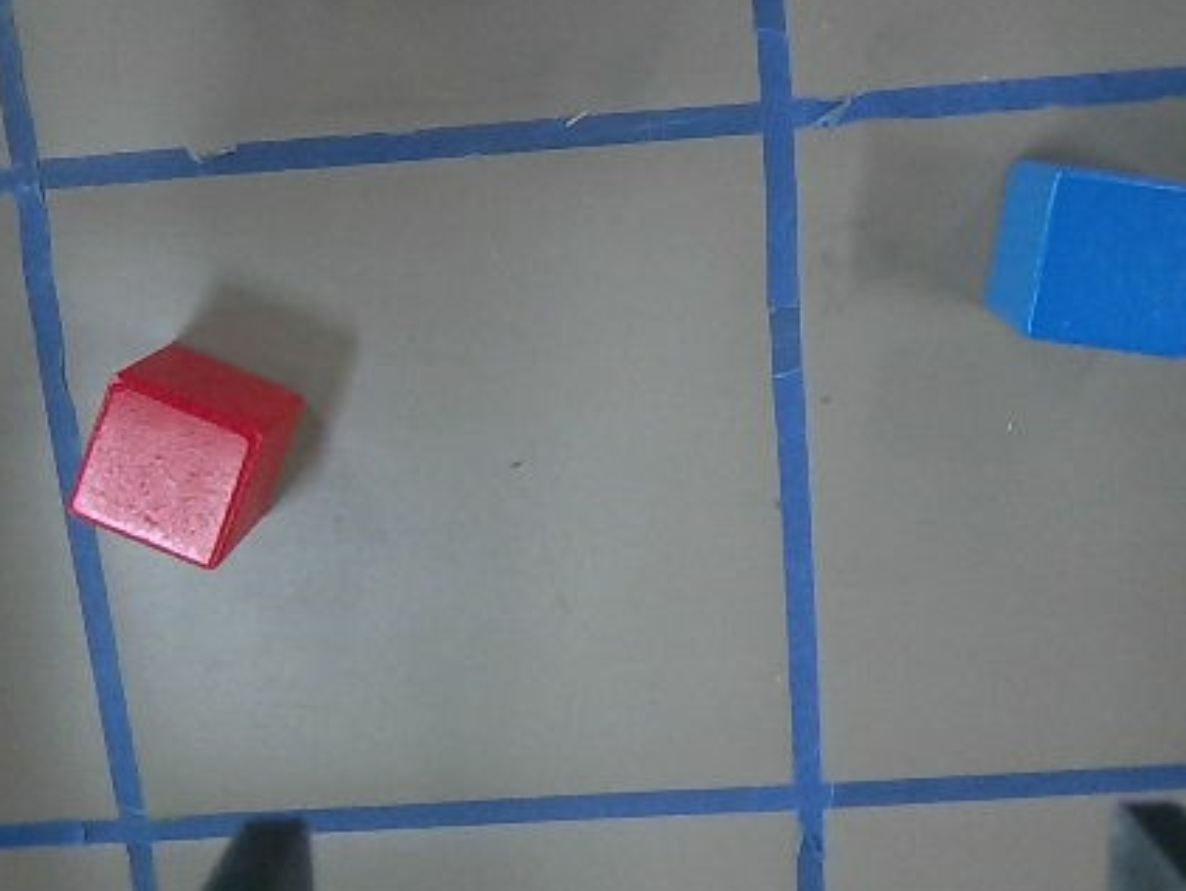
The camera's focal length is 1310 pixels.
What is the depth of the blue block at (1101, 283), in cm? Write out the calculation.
Physical size: about 4.8 cm
Endpoints: (1091, 344), (1119, 175)
Size in the image = sqrt((1119 - 1091)^2 + (344 - 175)^2) = 171 px
Depth = focal length * physical size / size in the image = 1310 * 4.8 / 171 = 36.8 cm
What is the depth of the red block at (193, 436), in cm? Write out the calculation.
Physical size: about 6.5 cm
Endpoints: (150, 545), (223, 362)
Size in the image = sqrt((223 - 150)^2 + (545 - 362)^2) = 197 px
Depth = focal length * physical size / size in the image = 1310 * 6.5 / 197 = 43.2 cm
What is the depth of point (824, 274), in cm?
42.6
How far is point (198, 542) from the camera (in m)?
0.402
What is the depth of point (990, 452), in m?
0.436
